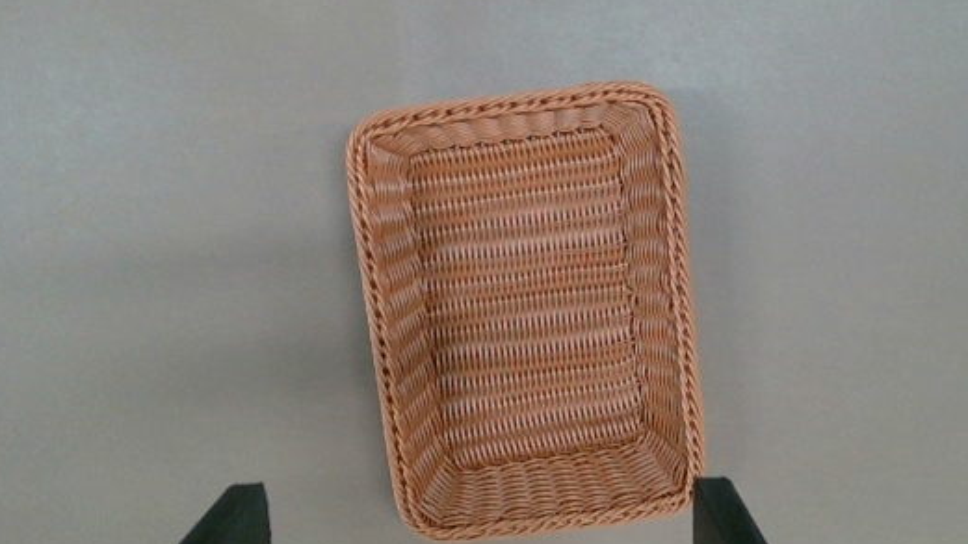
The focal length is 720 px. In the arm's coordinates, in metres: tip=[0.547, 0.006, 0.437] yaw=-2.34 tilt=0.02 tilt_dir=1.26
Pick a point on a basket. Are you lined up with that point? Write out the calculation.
Basket: at (519, 220)
Where the gripper would land: (521, 239)
Error right in the picture ≈ -0.001 m
Error up in the picture ≈ 0.017 m
Picture right, in the arm's axes = (cos(yaw), sin(yaw)) = (cos(-2.34), sin(-2.34)) = (-0.696, -0.718)
Picture up, in the arm's axes = (-sin(yaw), cos(yaw)) = (0.718, -0.696)
Move = error right × picture right + error up × picture up = -0.001 × (-0.696, -0.718) + 0.017 × (0.718, -0.696) = (0.013, -0.011) m
Goal = tip + move = (0.547, 0.006) + (0.013, -0.011) = (0.560, -0.005) m
Distance to move = √(0.013² + (-0.011)²) = 0.017 m
Lined up (within 0.02 m)? 0.017 < 0.02, so yes
